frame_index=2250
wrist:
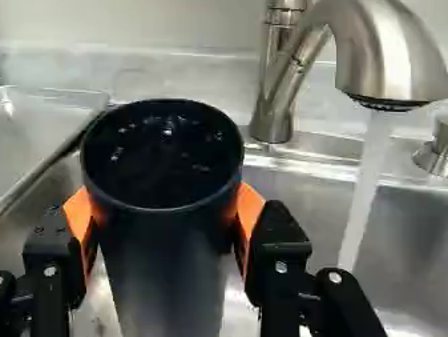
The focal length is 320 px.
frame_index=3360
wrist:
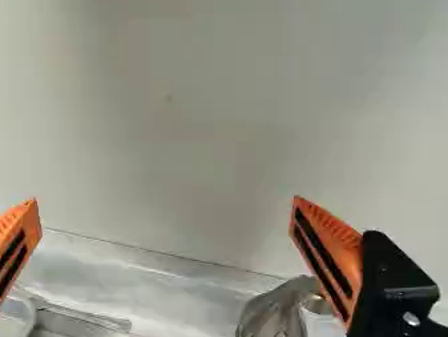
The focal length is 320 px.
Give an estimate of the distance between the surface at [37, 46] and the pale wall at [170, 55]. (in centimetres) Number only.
11.5

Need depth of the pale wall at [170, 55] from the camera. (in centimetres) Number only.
23.3

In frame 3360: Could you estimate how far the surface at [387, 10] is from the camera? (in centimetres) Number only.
20.9

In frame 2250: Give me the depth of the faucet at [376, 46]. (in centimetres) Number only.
17.6

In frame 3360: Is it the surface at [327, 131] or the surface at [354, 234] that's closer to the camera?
surface at [354, 234]

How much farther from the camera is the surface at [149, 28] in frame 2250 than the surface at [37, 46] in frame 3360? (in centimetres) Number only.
24.0

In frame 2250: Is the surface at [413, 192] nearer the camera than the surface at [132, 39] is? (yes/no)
Yes

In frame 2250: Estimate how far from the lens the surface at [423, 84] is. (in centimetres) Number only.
16.8

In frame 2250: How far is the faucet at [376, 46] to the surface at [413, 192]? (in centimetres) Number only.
27.5

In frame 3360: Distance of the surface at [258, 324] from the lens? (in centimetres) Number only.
24.0

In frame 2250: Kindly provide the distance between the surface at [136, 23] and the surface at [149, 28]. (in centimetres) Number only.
2.3

